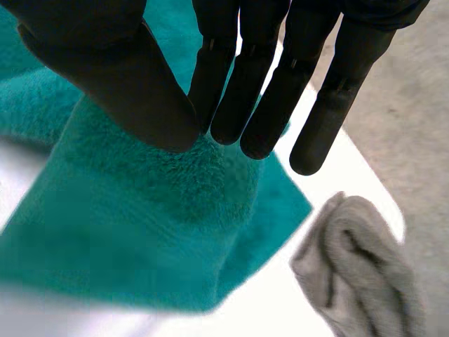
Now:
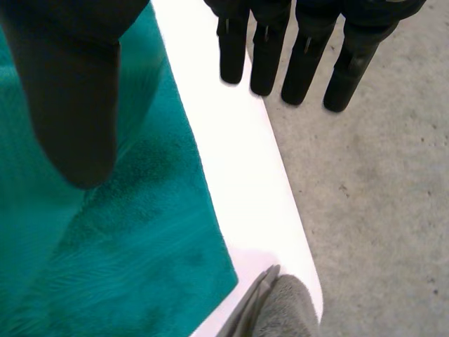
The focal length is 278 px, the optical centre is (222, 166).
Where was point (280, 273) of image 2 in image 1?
[345, 196]
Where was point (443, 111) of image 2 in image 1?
out of view
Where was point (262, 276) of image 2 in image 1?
[329, 200]
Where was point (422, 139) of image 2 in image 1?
out of view
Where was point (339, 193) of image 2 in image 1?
[388, 116]
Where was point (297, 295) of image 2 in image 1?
[359, 205]
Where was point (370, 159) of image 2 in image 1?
[409, 75]
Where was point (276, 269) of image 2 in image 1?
[340, 194]
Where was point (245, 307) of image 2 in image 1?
[318, 222]
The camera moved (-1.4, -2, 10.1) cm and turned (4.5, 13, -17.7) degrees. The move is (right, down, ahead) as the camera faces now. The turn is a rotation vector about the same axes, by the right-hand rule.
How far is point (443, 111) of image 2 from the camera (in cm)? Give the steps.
In image 1: out of view, so can't triangulate
Depth ~ 47.7 cm
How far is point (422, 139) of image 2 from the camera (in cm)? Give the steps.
In image 1: out of view, so can't triangulate
Depth ~ 49.6 cm
